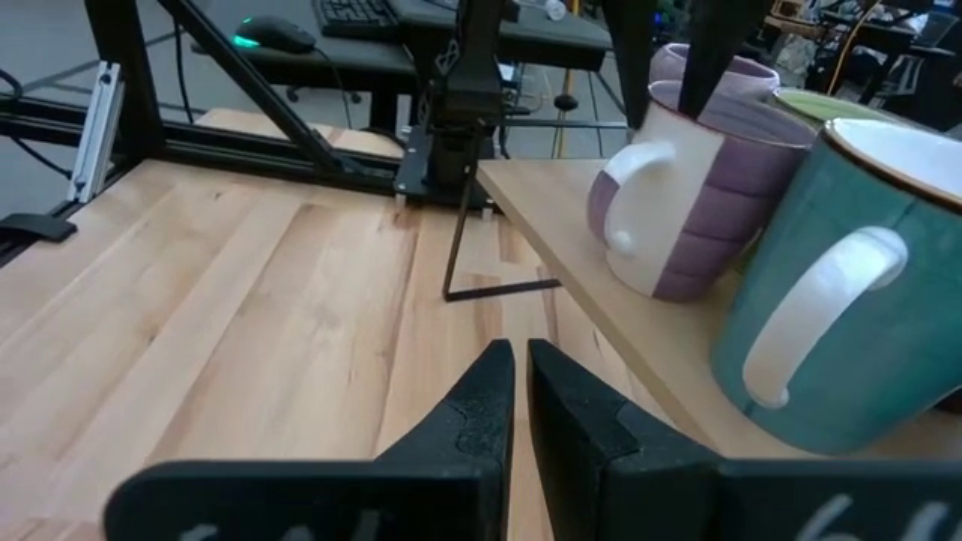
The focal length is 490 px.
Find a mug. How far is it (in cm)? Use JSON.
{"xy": [836, 352], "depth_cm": 17.9}
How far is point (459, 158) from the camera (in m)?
0.588
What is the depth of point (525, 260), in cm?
55.0
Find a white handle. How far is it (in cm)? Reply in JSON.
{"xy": [860, 265], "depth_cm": 14.7}
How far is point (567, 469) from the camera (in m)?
0.073
